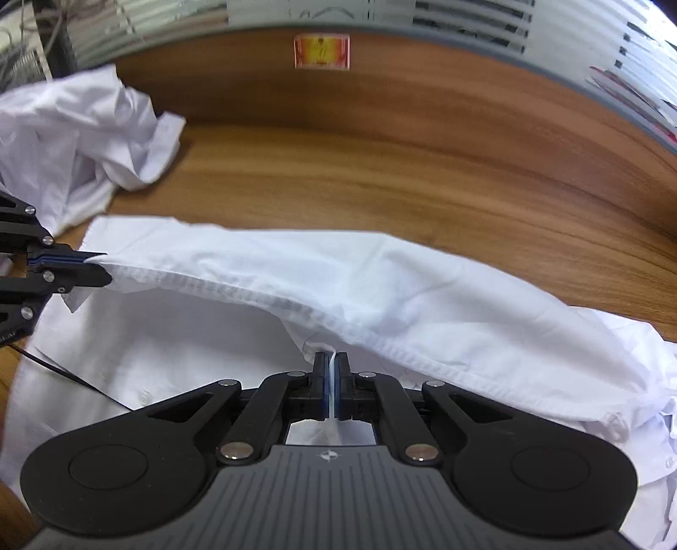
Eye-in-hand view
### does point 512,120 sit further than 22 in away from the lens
no

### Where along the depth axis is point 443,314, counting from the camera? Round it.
Somewhere near 8 in.

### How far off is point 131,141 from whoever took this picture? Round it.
Close to 12 in.

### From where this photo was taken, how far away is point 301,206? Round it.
That's 11 in.

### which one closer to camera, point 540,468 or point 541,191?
Going with point 540,468.

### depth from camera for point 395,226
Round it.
Looks like 11 in.

